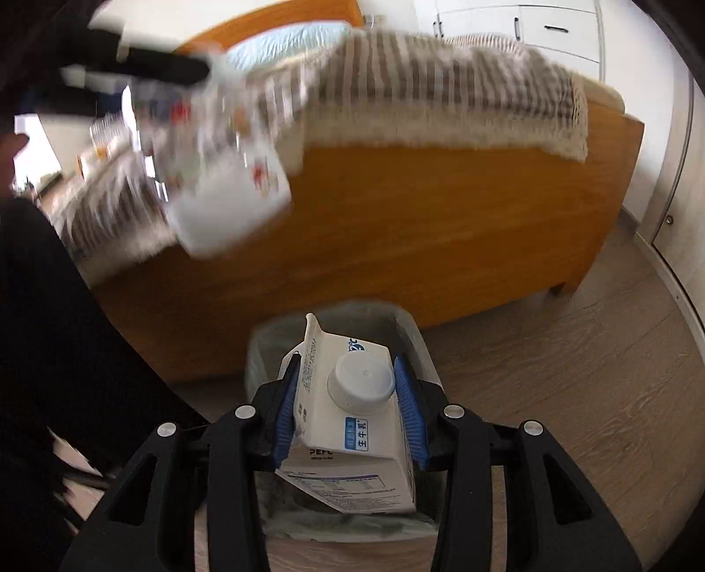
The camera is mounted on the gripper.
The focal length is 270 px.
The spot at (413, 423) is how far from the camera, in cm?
Around 8.2 cm
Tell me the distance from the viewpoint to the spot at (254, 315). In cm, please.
Around 34.2 cm
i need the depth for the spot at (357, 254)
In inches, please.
Around 11.4 in
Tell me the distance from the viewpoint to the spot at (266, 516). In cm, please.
Around 19.7 cm
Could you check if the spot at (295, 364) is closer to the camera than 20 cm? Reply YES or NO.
YES
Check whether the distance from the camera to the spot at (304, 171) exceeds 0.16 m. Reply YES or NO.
YES
